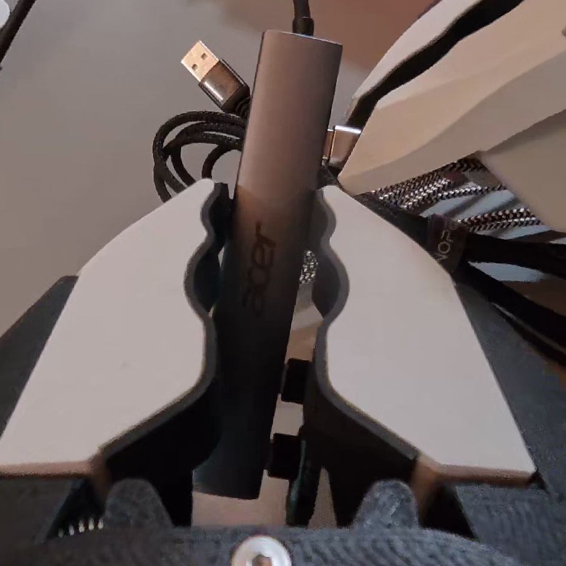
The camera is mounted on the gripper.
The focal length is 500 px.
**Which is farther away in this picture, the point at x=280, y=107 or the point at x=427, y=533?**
The point at x=280, y=107.

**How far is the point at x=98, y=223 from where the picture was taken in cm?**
25.2 cm.

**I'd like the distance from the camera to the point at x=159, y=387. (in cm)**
7.5 cm.

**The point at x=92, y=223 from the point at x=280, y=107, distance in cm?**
16.5 cm.

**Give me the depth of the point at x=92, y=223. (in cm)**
25.3 cm.

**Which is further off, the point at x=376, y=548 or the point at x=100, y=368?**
The point at x=100, y=368.

